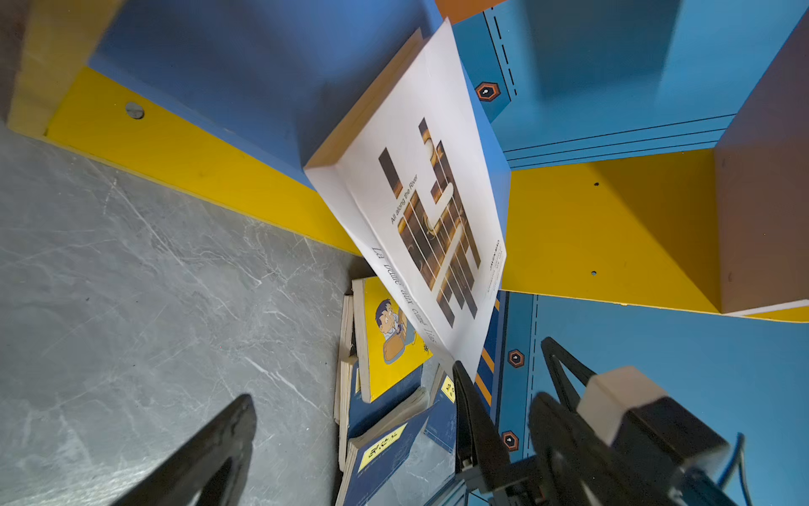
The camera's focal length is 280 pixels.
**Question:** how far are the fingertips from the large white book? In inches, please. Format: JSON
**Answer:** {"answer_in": 4.8}

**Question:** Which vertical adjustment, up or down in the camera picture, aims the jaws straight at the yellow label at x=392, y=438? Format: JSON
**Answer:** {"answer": "down"}

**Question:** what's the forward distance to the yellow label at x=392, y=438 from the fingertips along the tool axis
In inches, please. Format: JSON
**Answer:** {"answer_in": 7.5}

